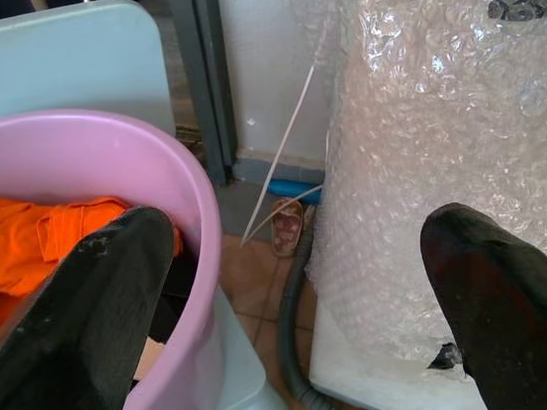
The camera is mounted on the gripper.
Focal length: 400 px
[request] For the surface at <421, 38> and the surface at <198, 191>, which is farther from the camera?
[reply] The surface at <198, 191>.
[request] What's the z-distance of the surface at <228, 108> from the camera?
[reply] 922 mm.
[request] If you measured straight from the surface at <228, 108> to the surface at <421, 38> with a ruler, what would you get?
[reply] 788 mm.
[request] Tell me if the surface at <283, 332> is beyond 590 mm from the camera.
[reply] Yes.
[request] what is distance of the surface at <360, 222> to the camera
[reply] 251 mm.
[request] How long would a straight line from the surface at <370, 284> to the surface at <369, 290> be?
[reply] 7 mm.
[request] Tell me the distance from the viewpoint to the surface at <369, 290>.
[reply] 283 mm.
